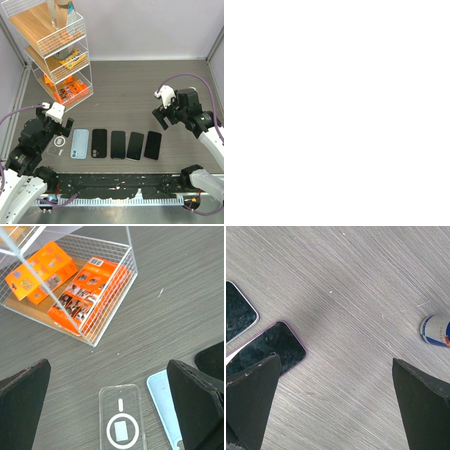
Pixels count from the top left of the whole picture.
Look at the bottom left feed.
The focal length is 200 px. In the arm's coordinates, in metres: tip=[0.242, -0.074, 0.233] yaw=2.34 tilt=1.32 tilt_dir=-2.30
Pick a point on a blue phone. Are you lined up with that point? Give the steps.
Blue phone: at (162, 411)
Where the gripper would land if lowered vertically: (147, 403)
Offset right in the image ≈ 0.025 m
Offset up in the image ≈ -0.014 m
Image right, in the arm's axes = (cos(yaw), sin(yaw)) = (cos(2.34), sin(2.34)) = (-0.696, 0.718)
Image up, in the arm's axes = (-sin(yaw), cos(yaw)) = (-0.718, -0.696)
Move = offset right · image right + offset up · image up = 0.025 · (-0.696, 0.718) + (-0.014) · (-0.718, -0.696) = (-0.007, 0.028) m
Goal = tip + move = (0.242, -0.074) + (-0.007, 0.028) = (0.235, -0.046) m
Distance to move = √((-0.007)² + 0.028²) = 0.029 m
Lined up (within 0.02 m)? 0.029 ≥ 0.02, so no
